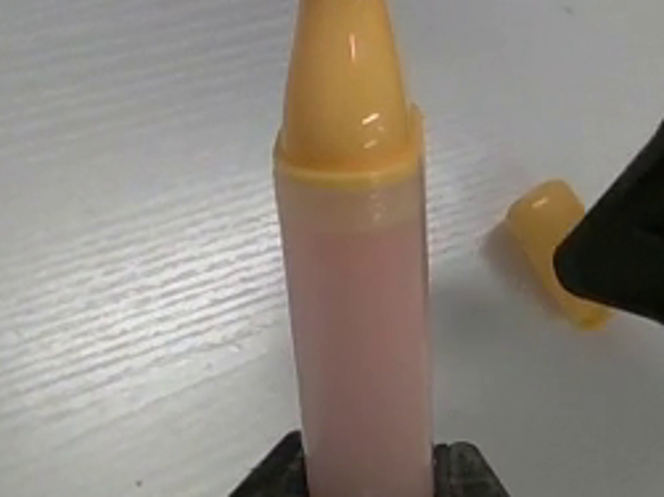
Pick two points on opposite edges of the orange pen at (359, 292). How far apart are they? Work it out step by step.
True size ≈ 1.4 cm
Edges: (290, 295), (428, 291)
Size in the image = √((428 - 290)² + (295 - 291)²) = 138 px
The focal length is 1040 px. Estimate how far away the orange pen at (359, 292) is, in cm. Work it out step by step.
Depth = focal length · true size / size in the image = 1040 · 1.4 / 138 = 10.6 cm
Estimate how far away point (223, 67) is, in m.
0.30
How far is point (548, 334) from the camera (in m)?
0.31
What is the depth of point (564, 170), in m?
0.33
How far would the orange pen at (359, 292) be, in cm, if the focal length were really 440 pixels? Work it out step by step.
Depth = focal length · true size / size in the image = 440 · 1.4 / 138 = 4.5 cm
